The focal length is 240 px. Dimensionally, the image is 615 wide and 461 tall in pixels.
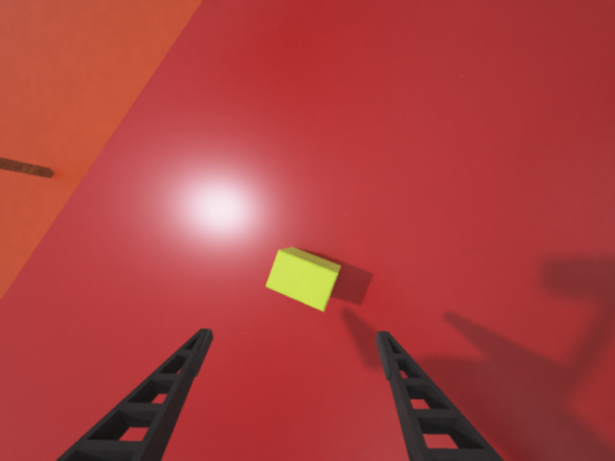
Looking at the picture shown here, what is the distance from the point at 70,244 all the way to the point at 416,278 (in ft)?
1.343

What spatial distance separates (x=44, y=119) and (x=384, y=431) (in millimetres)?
1782

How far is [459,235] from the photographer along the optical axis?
0.722 feet

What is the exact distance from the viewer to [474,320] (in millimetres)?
217

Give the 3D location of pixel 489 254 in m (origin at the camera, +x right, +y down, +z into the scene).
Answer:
(0.163, 0.022, 0.215)

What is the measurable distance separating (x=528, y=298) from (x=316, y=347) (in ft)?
0.641

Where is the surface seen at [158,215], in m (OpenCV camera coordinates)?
(-0.174, -0.017, 0.280)

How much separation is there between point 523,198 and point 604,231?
0.215 feet

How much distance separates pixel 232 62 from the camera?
10.44 inches

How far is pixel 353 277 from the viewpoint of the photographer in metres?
0.238

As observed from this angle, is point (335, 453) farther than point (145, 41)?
No

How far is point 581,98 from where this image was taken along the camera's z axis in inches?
8.03

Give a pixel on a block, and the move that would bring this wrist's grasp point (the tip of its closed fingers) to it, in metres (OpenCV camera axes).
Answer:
[303,277], offset (0.004, -0.022, 0.058)

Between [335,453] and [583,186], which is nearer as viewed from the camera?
[583,186]

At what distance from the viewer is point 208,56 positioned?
271mm

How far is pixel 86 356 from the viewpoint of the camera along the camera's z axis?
29.7cm

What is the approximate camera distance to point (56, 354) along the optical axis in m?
0.306
